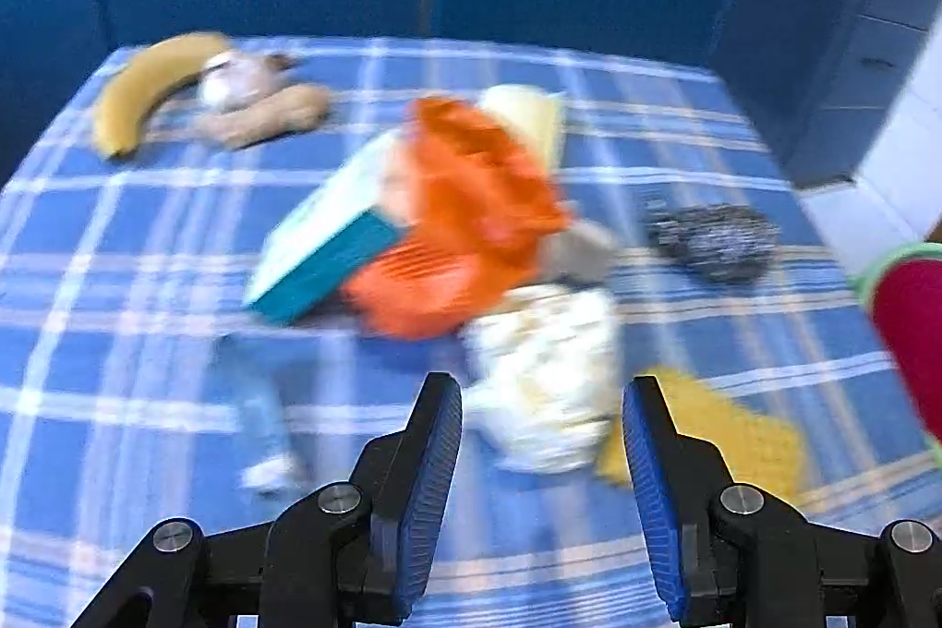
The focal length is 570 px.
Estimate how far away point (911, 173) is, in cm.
128.8
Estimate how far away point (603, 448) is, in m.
0.21
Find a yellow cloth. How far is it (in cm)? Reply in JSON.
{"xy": [762, 451], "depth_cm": 21.6}
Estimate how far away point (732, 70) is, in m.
0.93
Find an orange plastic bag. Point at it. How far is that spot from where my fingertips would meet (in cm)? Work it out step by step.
Where the fingertips would meet: at (545, 391), depth ~ 13.1 cm
Orange plastic bag: at (485, 205), depth ~ 20.6 cm
Forward = object depth - fingertip depth = 20.6 - 13.1 = 7.5 cm
Right of the fingertips ~ -2.2 cm
Down from the fingertips ~ -4.8 cm
Distance = sqrt(forward**2 + right**2 + down**2) = sqrt(7.5**2 + (-2.2)**2 + (-4.8)**2) = 9.2 cm
